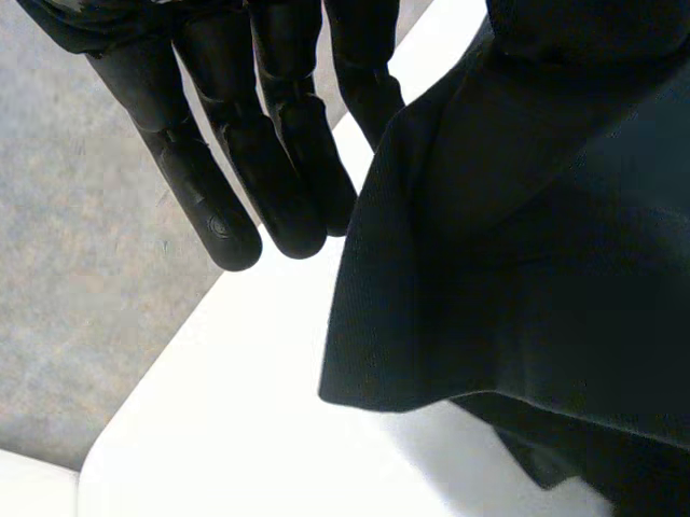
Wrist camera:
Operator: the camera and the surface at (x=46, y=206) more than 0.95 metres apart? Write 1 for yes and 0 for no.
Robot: 0
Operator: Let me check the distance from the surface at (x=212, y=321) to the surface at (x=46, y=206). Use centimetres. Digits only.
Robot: 26.6
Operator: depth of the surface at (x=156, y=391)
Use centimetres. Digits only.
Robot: 61.6
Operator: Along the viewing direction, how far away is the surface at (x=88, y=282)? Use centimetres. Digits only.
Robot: 59.7
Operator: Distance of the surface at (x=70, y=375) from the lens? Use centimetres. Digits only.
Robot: 61.0
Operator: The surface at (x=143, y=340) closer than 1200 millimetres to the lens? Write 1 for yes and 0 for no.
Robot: 1
